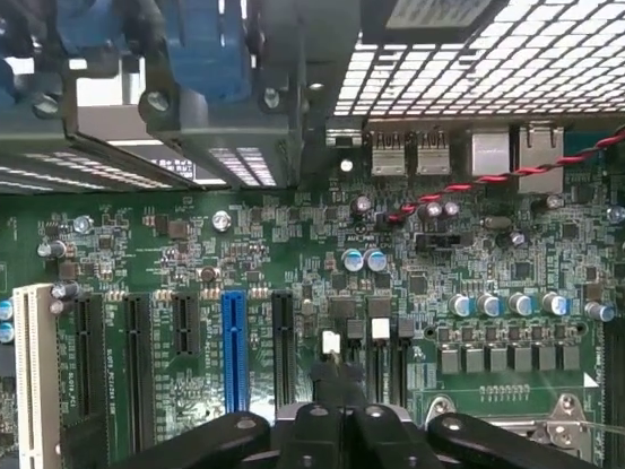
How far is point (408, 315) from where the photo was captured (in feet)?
0.63

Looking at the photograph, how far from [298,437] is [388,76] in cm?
8.8

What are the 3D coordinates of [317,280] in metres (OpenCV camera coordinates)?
(0.002, 0.020, 0.191)

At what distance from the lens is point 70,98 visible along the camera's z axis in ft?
0.27

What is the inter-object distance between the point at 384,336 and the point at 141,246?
4.25 inches

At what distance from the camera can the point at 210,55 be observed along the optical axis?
0.219 ft

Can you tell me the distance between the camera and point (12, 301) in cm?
18.1

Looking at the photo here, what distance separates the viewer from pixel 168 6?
0.06 metres

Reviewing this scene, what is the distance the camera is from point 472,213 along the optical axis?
7.60 inches

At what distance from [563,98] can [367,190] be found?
7.9cm

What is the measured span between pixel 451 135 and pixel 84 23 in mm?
134

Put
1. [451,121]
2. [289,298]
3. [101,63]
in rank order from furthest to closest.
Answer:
1. [289,298]
2. [451,121]
3. [101,63]

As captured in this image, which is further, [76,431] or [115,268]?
[115,268]

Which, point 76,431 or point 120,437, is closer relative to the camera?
point 76,431

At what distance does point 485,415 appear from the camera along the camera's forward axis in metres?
0.19

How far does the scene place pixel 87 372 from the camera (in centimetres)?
18.3

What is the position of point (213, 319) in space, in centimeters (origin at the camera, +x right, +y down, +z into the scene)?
(-4.3, 3.6, 19.0)
